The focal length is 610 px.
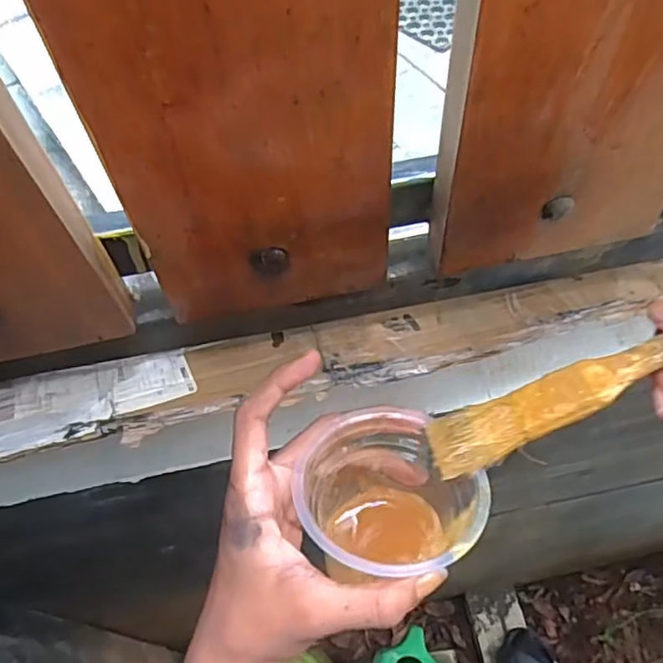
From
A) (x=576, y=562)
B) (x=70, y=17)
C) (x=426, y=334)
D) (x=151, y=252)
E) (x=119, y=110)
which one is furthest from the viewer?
(x=576, y=562)

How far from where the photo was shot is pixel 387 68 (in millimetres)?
254

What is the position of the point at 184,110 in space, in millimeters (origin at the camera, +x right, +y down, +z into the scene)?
(-61, -92, 253)

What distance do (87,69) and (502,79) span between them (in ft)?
0.57

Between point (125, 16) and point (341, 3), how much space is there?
0.08 metres

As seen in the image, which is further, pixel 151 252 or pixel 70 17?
pixel 151 252

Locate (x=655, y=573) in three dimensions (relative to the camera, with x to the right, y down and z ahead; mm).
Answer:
(794, 593, 1491)

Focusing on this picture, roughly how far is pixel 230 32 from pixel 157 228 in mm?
110

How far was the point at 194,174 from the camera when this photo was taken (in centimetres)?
28.1

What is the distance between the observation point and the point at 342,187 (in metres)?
0.31

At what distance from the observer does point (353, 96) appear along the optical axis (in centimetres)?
26.4

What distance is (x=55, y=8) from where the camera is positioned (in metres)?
0.21

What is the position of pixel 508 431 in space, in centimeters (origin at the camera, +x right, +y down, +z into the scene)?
(8.2, 4.6, 28.1)

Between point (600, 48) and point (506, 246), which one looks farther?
point (506, 246)

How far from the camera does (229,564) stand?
28.8 cm

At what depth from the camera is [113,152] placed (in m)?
0.26

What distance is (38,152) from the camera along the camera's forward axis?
0.919 feet

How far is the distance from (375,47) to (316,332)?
0.707 ft

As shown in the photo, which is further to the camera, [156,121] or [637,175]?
[637,175]

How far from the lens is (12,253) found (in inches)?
12.08

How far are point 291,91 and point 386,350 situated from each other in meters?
0.19

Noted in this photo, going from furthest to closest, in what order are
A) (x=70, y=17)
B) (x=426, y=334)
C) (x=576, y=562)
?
(x=576, y=562)
(x=426, y=334)
(x=70, y=17)

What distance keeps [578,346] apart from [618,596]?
1290 mm
